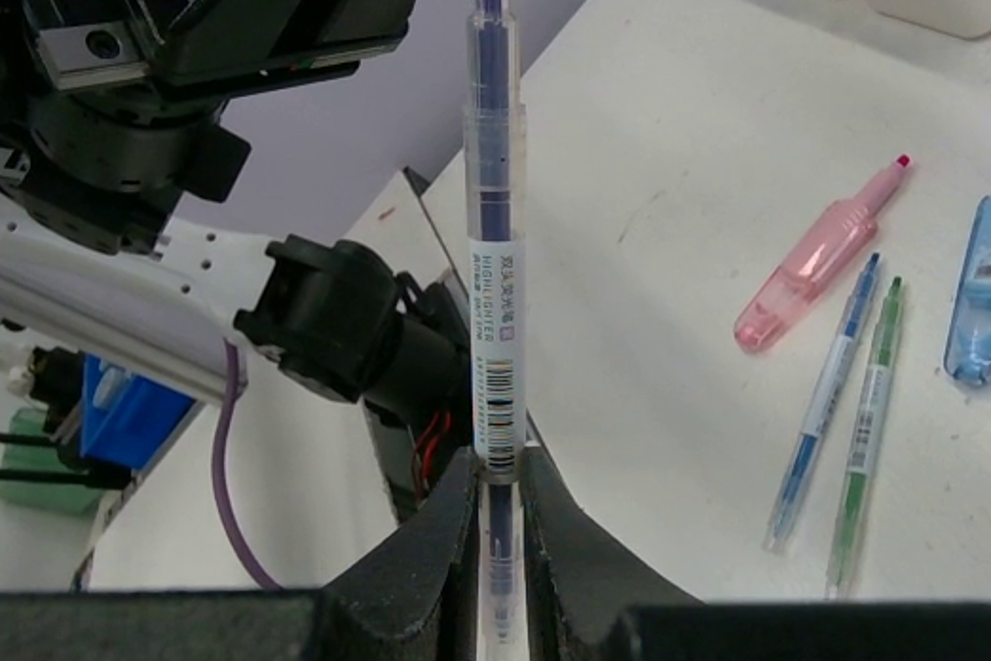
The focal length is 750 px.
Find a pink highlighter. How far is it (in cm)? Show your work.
Location: (847, 225)
Opposite edges: (741, 344), (908, 157)
Apparent size = sqrt((908 - 741)^2 + (344 - 157)^2) = 251 px
Real size: about 11.6 cm
Distance = focal length * real size / apparent size = 750 * 11.6 / 251 = 34.7 cm
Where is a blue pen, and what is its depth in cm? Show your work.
Location: (840, 361)
Opposite edges: (771, 549), (876, 253)
Apparent size = sqrt((876 - 771)^2 + (549 - 253)^2) = 314 px
Real size: about 14.2 cm
Distance = focal length * real size / apparent size = 750 * 14.2 / 314 = 33.9 cm
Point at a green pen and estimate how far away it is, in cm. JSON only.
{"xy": [878, 386], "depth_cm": 31.1}
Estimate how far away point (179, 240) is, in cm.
43.1
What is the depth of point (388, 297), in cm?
46.1
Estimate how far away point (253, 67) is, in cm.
15.3
